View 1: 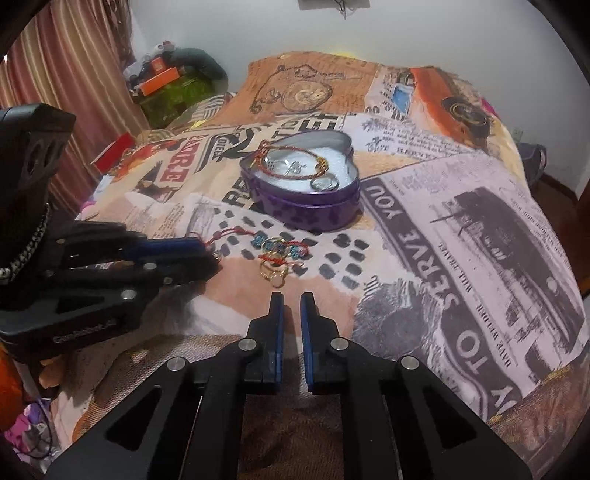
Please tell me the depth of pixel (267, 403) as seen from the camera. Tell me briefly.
Close to 8.2 cm.
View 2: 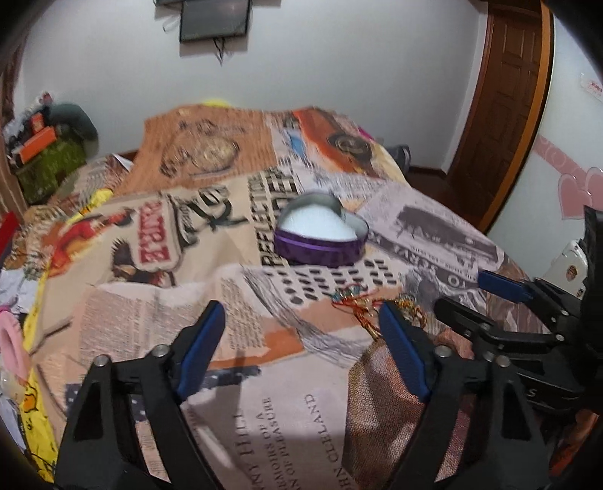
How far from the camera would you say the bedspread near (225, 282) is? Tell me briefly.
About 19.5 cm from the camera.
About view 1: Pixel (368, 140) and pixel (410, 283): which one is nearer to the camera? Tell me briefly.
I'd say pixel (410, 283).
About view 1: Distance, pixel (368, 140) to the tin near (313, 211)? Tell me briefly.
13.5 cm or so.
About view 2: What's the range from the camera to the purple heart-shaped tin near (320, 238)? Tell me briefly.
It's roughly 23.7 cm from the lens.
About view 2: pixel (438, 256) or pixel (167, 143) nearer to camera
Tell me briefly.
pixel (438, 256)
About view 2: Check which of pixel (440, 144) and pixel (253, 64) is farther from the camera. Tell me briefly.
Pixel (440, 144), it's more distant.
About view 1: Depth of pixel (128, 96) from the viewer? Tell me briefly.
Its depth is about 117.5 cm.
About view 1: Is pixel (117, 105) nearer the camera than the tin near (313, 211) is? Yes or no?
no
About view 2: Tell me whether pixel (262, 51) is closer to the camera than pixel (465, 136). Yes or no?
yes
